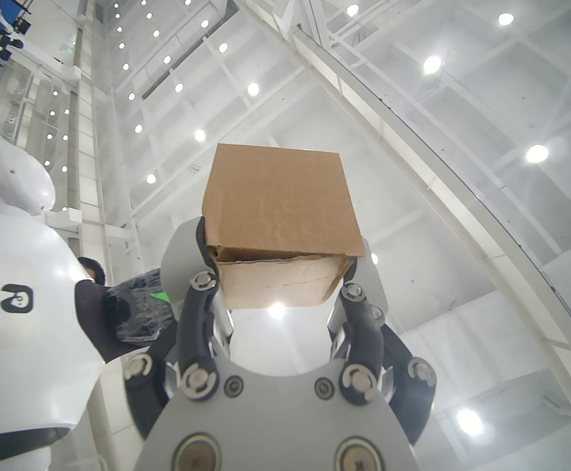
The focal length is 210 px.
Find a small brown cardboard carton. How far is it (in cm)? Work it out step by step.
Position in the image: (284, 239)
Edges: (205, 227), (356, 221)
Apparent span = √((356 - 205)² + (227 - 221)²) = 151 px
Real span ≈ 7.8 cm
Depth = focal length · real span / apparent span = 210 · 7.8 / 151 = 10.8 cm
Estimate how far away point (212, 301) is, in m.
0.083
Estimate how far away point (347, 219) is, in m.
0.113
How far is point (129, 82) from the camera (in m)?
4.880
